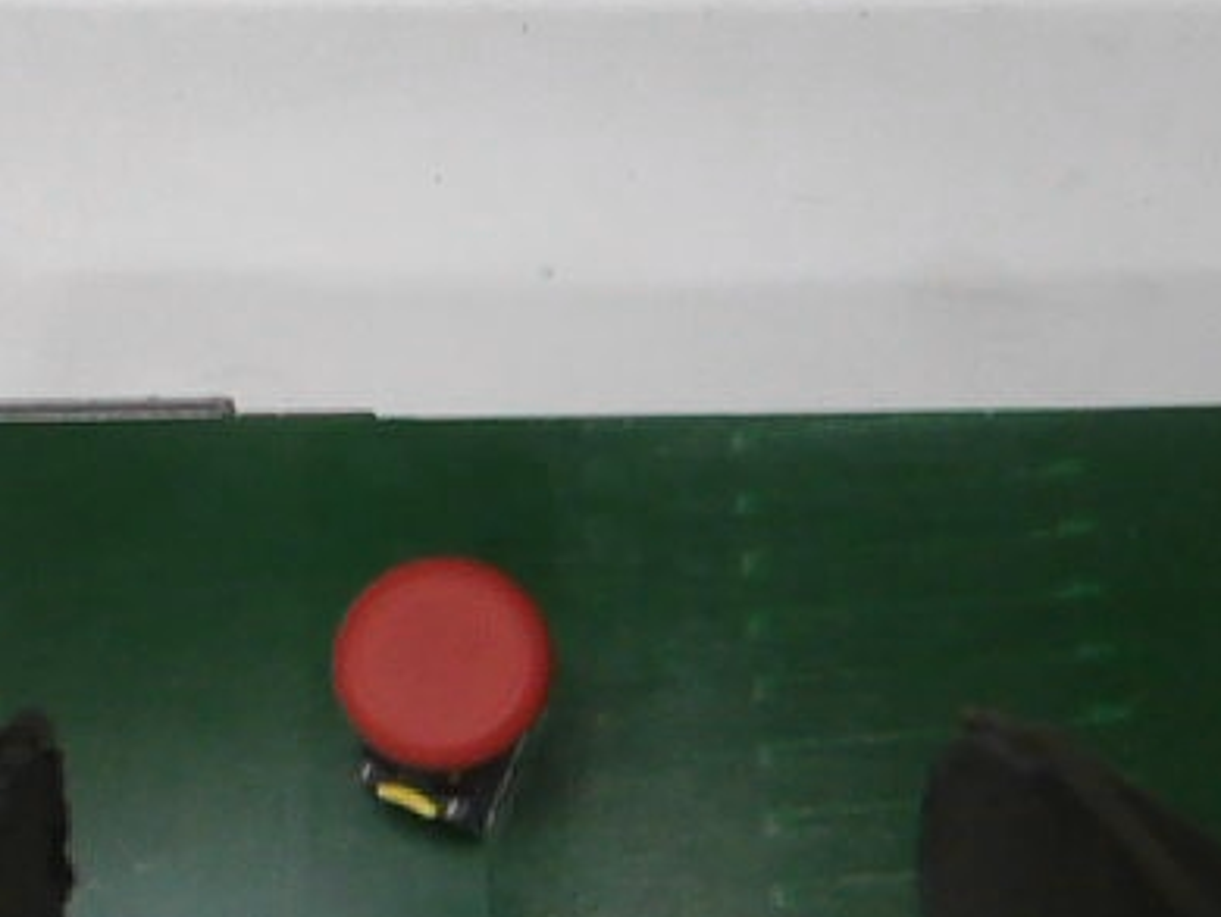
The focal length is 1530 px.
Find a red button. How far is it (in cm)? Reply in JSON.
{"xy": [446, 646], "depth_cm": 29.2}
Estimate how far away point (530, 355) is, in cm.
44.3
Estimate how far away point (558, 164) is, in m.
0.467
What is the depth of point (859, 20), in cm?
48.7
